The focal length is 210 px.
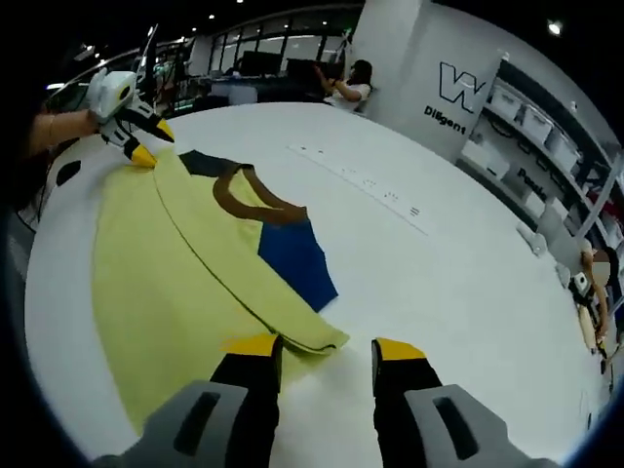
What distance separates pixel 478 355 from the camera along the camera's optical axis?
0.143m

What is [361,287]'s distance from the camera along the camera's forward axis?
0.176 meters

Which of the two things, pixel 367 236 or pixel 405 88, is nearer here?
pixel 367 236

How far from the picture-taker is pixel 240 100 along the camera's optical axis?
1665 millimetres

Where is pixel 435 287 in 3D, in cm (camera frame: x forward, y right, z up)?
(19.5, 12.0, -4.6)

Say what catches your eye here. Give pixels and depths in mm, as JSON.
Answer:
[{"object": "yellow shirt", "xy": [166, 283], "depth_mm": 127}]

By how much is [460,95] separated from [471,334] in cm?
252.7

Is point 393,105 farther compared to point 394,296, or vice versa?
point 393,105

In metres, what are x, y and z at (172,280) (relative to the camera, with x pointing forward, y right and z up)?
(0.130, -0.121, -0.029)

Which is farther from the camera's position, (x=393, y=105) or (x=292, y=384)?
(x=393, y=105)

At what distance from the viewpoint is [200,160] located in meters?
0.258

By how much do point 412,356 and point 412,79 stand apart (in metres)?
2.691

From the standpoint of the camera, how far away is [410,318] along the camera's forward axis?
163mm

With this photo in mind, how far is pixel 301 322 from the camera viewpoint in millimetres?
135

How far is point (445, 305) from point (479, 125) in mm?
2441

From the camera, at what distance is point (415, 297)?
18.0cm

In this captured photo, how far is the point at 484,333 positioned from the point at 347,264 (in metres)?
0.179

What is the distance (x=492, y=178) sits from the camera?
1.251 m
